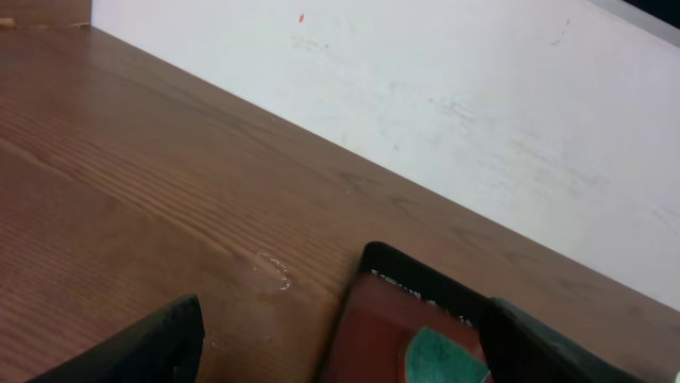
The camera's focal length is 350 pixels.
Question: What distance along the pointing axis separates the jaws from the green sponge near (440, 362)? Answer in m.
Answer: approx. 0.11 m

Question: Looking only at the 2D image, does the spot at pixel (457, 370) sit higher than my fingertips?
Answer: no

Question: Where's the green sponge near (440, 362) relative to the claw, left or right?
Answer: right

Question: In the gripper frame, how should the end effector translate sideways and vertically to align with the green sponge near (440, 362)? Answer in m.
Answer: 0.08 m to the right, 0.17 m down

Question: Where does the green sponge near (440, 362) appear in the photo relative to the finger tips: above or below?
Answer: below

